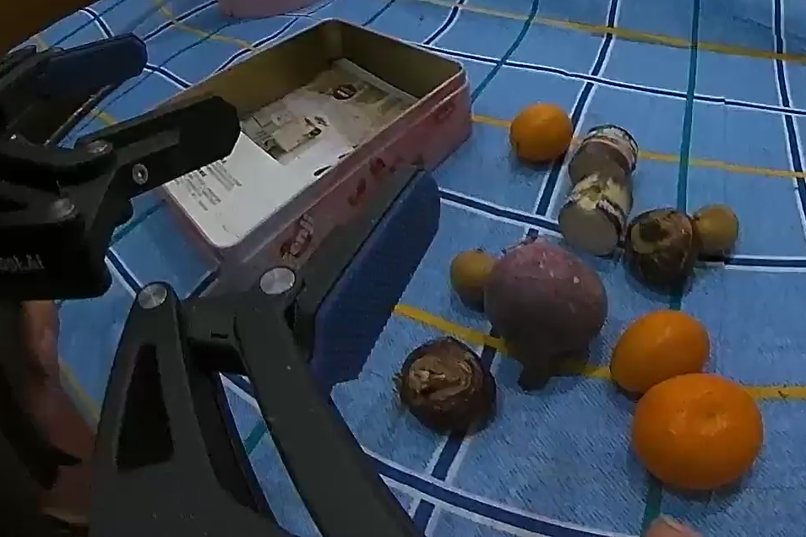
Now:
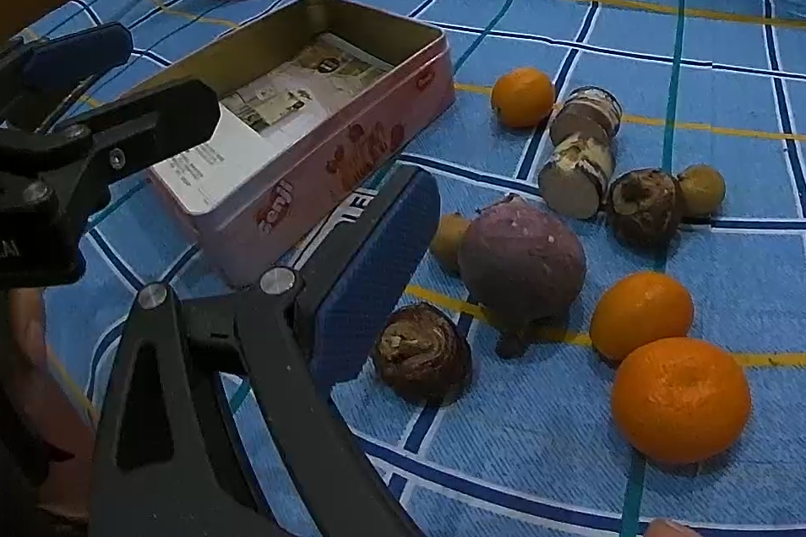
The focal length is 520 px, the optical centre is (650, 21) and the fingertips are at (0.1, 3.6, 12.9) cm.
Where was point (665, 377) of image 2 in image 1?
[685, 411]
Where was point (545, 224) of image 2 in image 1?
[570, 265]
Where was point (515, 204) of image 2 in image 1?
[540, 245]
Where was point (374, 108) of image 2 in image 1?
[395, 143]
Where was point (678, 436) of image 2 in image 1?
[694, 464]
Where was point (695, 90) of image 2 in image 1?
[708, 127]
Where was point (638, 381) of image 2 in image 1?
[658, 414]
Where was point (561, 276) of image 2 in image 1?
[584, 314]
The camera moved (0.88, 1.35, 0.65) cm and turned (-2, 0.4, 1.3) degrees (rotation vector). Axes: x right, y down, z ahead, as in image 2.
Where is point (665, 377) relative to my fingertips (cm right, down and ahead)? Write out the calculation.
In image 1: (685, 411)
Lens distortion: too large to triangulate
Estimated depth: about 13.7 cm
Right of the camera: about 0.5 cm
Down from the camera: about 11.3 cm
From the fingertips = (right, down, depth) - fingertips = (0.5, 11.3, 13.7) - (0.1, 3.6, 12.9) = (0.4, 7.7, 0.8) cm
Between the fingers? no
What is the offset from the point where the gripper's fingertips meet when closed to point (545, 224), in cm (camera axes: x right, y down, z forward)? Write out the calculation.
In image 1: (570, 265)
Lens distortion: significant, but it mostly cancels in the depth
Corrected for the turn = (570, 265) rotated by (2, -0.4, -1.3) degrees = (573, 245)
Disparity in x = 573 - 545 = 28 px
Pixels from centre = 573 - 650 = -77 px
Depth = (focal length * move right - pixels from centre * move ahead) / disparity = (520 * 0.88 - (-77) * 0.65) / 28 = (457.6 - (-50.05)) / 28 = 507.65 / 28 = 18.1 cm
Right of the camera: about -3.9 cm
Down from the camera: about 7.6 cm
From the fingertips = (right, down, depth) - fingertips = (-3.9, 7.6, 18.1) - (0.1, 3.6, 12.9) = (-4.0, 4.0, 5.2) cm
Between the fingers? no
